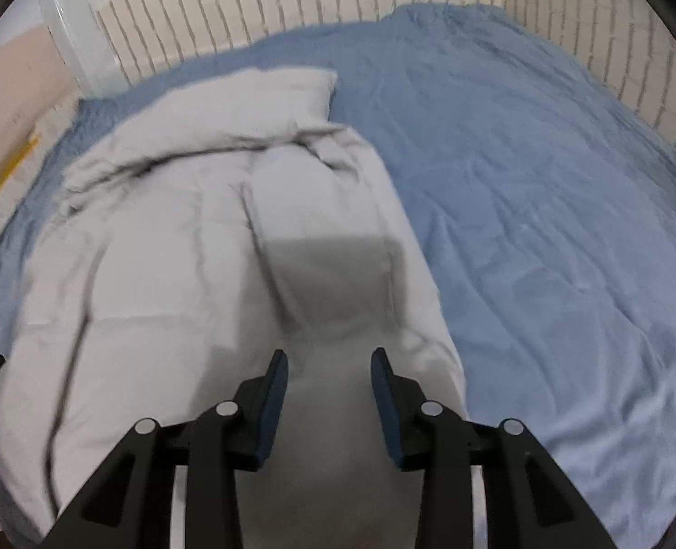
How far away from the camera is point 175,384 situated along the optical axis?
12.1cm

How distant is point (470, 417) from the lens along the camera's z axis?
0.137m

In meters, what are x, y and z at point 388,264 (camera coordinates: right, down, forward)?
(0.028, -0.006, 0.158)

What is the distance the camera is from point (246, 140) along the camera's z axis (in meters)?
0.242

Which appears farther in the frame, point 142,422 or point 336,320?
point 336,320

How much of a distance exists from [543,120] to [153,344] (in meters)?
0.539

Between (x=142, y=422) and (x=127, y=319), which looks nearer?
(x=142, y=422)

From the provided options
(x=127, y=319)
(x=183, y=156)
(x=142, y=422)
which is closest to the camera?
(x=142, y=422)

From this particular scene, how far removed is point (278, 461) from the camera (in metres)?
0.110

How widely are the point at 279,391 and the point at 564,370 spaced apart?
0.179 meters

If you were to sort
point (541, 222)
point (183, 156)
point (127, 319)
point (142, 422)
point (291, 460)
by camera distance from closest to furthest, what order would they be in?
1. point (142, 422)
2. point (291, 460)
3. point (127, 319)
4. point (541, 222)
5. point (183, 156)

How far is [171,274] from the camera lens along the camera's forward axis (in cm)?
16.0

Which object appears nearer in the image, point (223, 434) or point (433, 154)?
point (223, 434)

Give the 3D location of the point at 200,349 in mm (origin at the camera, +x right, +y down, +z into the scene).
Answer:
(-74, 40, 135)

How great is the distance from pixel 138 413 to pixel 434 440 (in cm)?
14.3

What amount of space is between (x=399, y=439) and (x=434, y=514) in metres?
0.029

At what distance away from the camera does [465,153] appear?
266 mm

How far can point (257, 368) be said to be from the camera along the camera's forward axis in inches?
5.23

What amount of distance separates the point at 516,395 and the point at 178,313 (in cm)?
21.1

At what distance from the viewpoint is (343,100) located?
36.4 cm

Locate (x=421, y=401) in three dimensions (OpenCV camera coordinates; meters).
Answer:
(0.027, 0.041, 0.082)

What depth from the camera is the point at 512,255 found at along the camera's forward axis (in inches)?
7.57

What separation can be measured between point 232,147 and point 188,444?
0.264 metres
